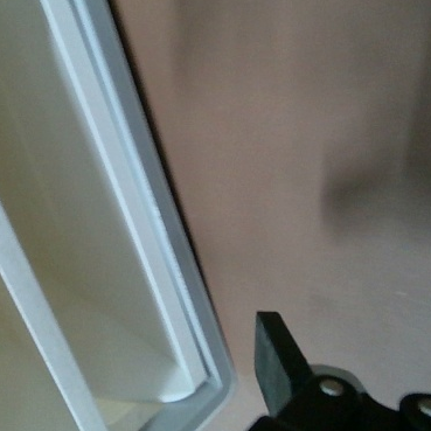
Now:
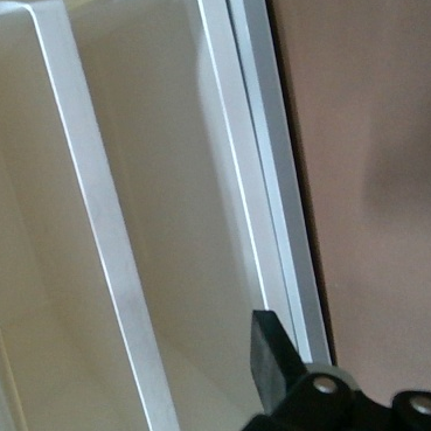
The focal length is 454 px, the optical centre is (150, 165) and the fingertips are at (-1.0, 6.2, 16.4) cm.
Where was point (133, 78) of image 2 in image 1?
[6, 59]
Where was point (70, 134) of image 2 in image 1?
out of view
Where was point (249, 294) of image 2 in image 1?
[132, 252]
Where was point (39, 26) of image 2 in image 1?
out of view
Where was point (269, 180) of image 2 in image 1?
[128, 146]
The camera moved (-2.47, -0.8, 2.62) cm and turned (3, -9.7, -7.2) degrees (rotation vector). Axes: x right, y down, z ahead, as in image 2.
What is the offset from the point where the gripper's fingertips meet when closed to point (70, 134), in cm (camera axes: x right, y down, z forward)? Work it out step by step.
In image 1: out of view, so can't triangulate
Depth ≈ 15.7 cm
Right of the camera = (x − centre x) × depth ÷ focal length = (70 − 150) × 15.7 ÷ 454 = -2.8 cm
Down from the camera = (y − centre y) × depth ÷ focal length = (134 − 165) × 15.7 ÷ 454 = -1.1 cm
From the fingertips = (right, down, depth) − fingertips = (-2.8, -1.1, 15.7) − (-1.0, 6.2, 16.4) = (-1.8, -7.3, -0.7) cm
Between the fingers? no
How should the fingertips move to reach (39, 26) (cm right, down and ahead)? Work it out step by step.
In image 1: out of view, so can't triangulate
Depth ≈ 14.9 cm
Right of the camera = (x − centre x) × depth ÷ focal length = (39 − 150) × 14.9 ÷ 454 = -3.6 cm
Down from the camera = (y − centre y) × depth ÷ focal length = (26 − 165) × 14.9 ÷ 454 = -4.6 cm
From the fingertips = (right, down, depth) − fingertips = (-3.6, -4.6, 14.9) − (-1.0, 6.2, 16.4) = (-2.6, -10.8, -1.5) cm
Between the fingers? no
